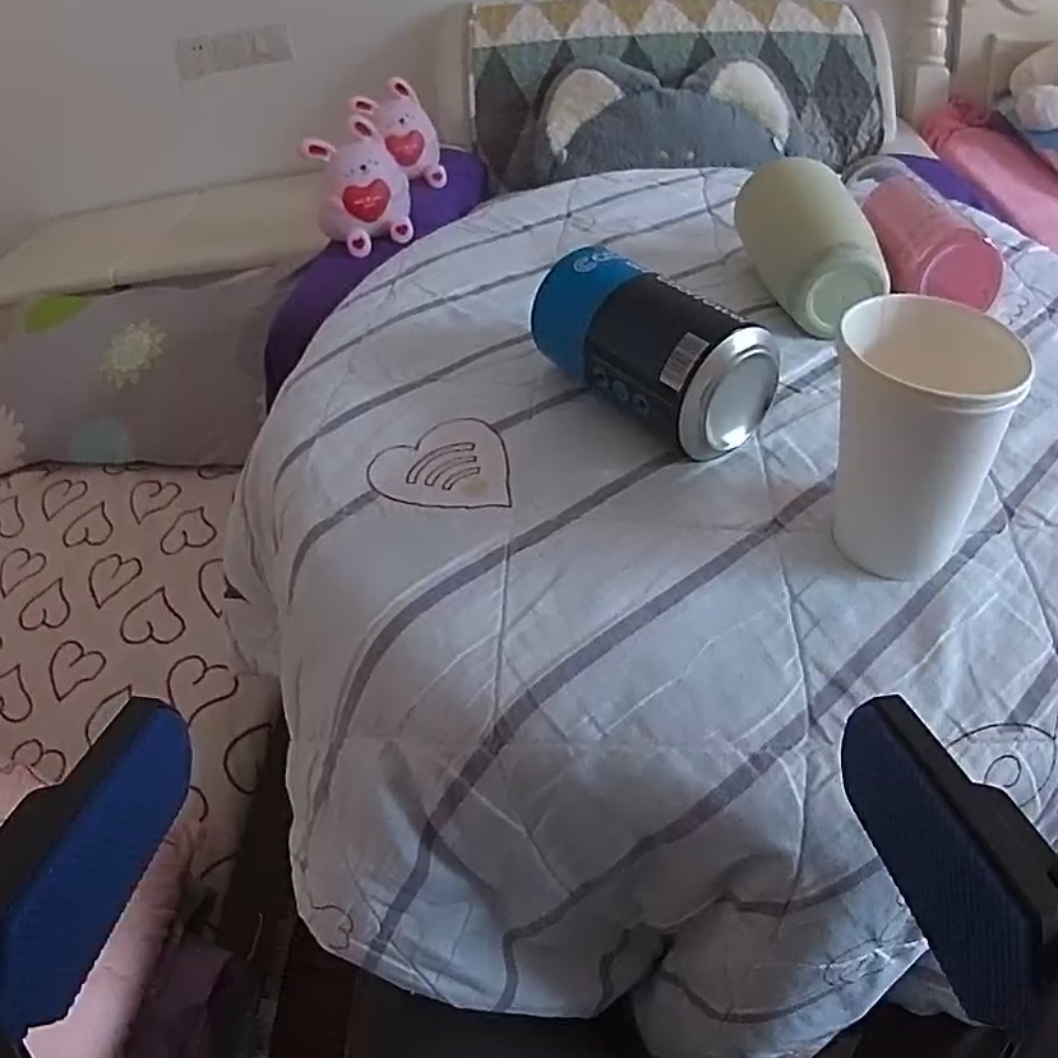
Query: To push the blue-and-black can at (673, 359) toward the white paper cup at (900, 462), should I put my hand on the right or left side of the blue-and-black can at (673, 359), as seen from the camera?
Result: Left.
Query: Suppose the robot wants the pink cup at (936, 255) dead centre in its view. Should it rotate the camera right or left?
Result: Right.
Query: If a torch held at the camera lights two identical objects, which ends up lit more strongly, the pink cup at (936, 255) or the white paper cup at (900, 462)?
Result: The white paper cup.
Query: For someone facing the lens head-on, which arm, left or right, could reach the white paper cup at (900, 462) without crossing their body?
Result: Left.
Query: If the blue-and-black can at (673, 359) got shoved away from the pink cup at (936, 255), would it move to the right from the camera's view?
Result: No.
